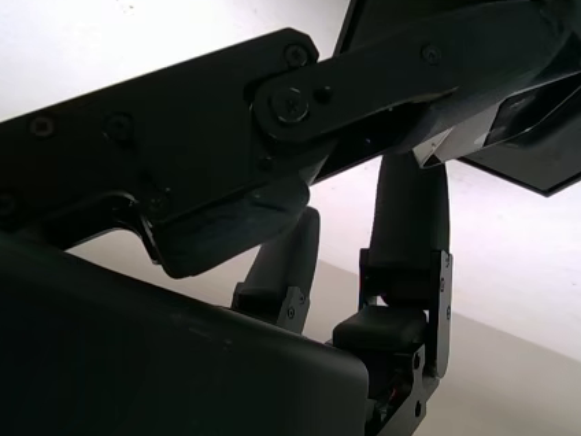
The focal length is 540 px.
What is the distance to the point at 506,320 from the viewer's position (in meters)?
0.59

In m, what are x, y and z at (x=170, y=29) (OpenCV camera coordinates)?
(-0.057, -0.090, 0.261)

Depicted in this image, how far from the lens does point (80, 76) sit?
0.37 m

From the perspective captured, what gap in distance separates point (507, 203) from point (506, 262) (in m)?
0.12

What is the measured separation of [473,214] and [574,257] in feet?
0.24

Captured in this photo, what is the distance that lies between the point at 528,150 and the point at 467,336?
646mm

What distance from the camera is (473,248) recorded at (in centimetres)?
39.7

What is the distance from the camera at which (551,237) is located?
12.50 inches

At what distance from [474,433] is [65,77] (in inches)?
29.13

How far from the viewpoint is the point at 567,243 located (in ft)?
1.04

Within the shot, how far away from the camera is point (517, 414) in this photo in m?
0.80

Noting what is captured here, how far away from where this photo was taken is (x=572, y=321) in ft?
1.58

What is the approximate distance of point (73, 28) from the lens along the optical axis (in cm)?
30.5

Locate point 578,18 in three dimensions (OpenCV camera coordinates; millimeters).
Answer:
(60, -41, 107)

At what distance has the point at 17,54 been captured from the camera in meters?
0.38

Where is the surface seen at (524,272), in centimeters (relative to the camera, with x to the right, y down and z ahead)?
(18.1, 4.2, 40.4)

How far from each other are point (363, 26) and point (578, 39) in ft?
0.17
